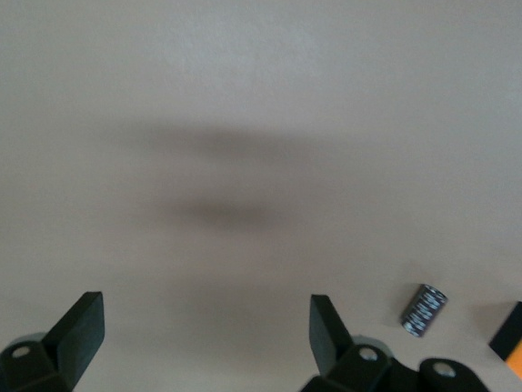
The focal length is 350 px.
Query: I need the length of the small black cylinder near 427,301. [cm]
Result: 6.5
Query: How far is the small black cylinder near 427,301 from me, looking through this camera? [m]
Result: 0.439
